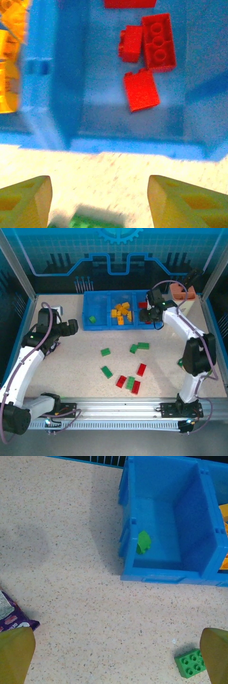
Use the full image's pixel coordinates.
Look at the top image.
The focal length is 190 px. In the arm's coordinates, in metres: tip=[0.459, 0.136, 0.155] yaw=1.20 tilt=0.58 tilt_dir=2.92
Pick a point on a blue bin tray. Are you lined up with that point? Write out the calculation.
Blue bin tray: pixel (46, 109)
Spot straight below the gripper: (110, 156)
Offset right in the image ~ -0.040 m
Offset up in the image ~ 0.045 m
Image right, in the arm's axes = (cos(yaw), sin(yaw)) = (cos(1.20), sin(1.20)) = (0.362, 0.932)
Image up, in the arm's axes = (-sin(yaw), cos(yaw)) = (-0.932, 0.362)
Move = offset right * image right + offset up * image up = -0.040 * (0.362, 0.932) + 0.045 * (-0.932, 0.362) = (-0.056, -0.021) m
Goal = tip + move = (0.459, 0.136) + (-0.056, -0.021) = (0.403, 0.115) m
Length of the move = sqrt((-0.056)**2 + (-0.021)**2) = 0.060 m
Lined up (within 0.02 m)? 0.060 >= 0.02, so no
